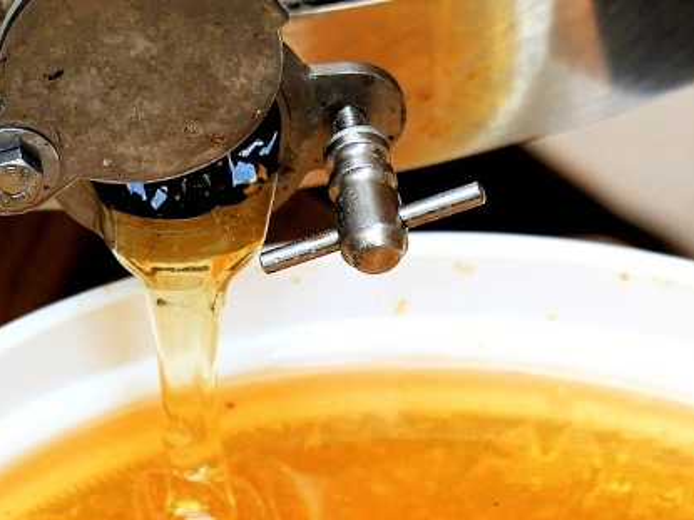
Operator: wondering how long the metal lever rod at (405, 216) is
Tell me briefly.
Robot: Somewhere around 5.1 cm.
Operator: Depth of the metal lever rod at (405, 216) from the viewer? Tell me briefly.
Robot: Roughly 47.2 cm.
